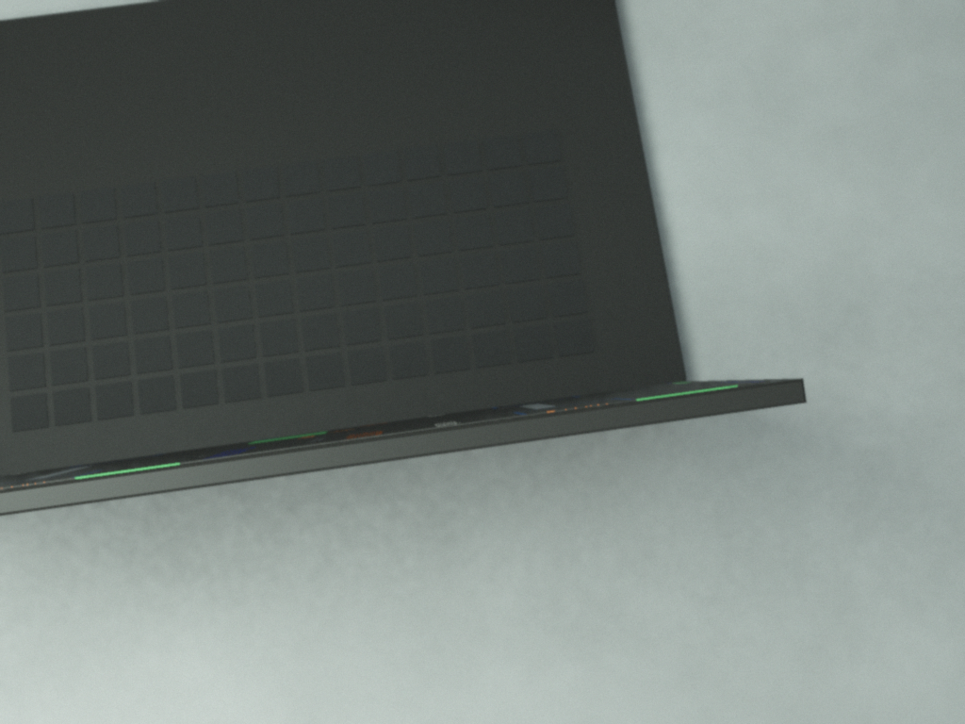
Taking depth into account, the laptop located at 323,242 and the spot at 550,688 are 23 cm apart.
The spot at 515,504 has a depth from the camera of 71 cm.
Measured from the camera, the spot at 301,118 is 75 cm away.
